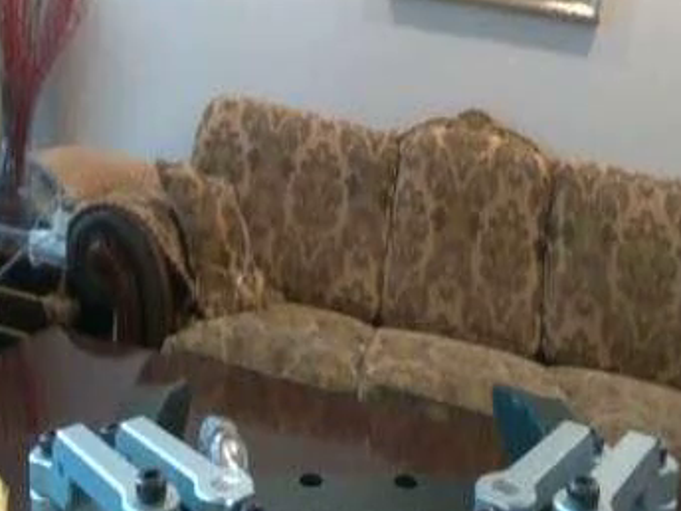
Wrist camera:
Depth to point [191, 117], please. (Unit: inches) 101.5
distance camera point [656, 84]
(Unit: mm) 2350
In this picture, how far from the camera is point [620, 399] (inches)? 69.5
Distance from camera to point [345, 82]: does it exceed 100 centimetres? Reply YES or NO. YES
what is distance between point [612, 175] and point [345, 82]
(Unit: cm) 99.5
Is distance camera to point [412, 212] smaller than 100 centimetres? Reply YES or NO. NO
